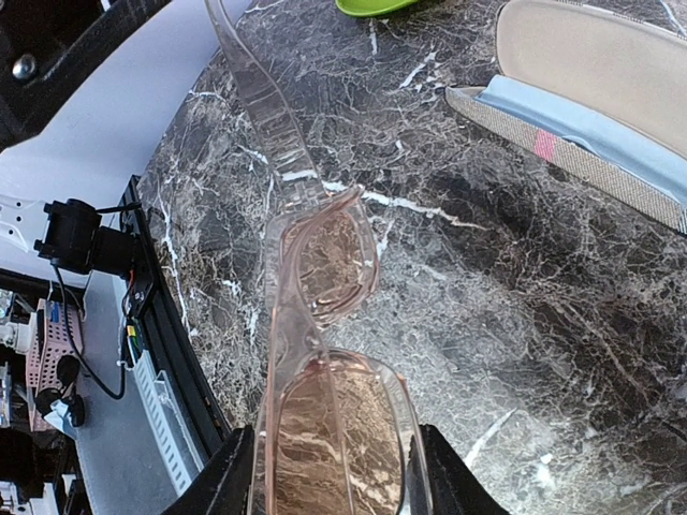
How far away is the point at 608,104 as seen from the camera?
144 millimetres

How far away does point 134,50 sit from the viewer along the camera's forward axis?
0.47 m

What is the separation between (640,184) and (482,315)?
0.10m

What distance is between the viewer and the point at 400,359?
20.2 centimetres

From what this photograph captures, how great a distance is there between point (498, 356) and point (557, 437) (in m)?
0.05

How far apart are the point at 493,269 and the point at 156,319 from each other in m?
0.38

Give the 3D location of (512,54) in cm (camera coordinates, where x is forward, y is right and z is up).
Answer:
(17.3, 10.4, 11.8)

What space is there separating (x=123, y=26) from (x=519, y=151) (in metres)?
0.20

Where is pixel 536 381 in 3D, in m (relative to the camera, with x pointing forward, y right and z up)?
(0.153, 0.098, -0.060)

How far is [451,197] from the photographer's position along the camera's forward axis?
0.678 feet

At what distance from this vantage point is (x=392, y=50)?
0.27 m

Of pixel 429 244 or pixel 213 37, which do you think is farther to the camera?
pixel 213 37

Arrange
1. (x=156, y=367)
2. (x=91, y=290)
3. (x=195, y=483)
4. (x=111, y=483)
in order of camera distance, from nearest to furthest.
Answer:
(x=195, y=483) → (x=156, y=367) → (x=111, y=483) → (x=91, y=290)

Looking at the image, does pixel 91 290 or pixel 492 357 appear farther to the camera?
pixel 91 290

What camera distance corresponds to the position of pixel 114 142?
546 millimetres

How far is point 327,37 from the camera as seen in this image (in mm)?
327

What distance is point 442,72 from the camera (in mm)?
230

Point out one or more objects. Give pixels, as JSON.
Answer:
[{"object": "pink translucent sunglasses", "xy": [327, 429]}, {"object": "cable tray", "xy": [150, 397]}]
